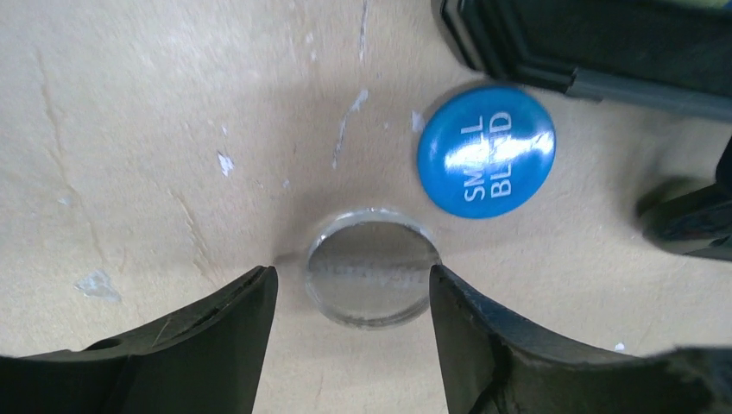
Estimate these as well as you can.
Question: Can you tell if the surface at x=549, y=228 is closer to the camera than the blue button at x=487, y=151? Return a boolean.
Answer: False

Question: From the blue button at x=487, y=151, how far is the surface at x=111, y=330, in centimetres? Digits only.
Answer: 18.5

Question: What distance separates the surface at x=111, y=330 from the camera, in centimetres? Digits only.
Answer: 17.2

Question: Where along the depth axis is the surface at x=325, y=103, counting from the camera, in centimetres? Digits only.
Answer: 12.8

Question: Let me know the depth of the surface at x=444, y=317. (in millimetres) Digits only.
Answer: 119

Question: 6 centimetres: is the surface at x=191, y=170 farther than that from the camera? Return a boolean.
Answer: True

